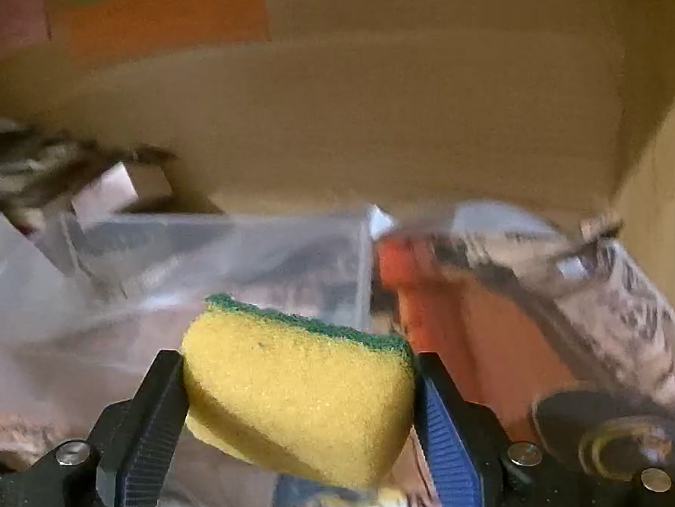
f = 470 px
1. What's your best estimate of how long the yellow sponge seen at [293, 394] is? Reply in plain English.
Roughly 55 mm.
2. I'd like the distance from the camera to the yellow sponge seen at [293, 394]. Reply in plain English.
101 mm or so.
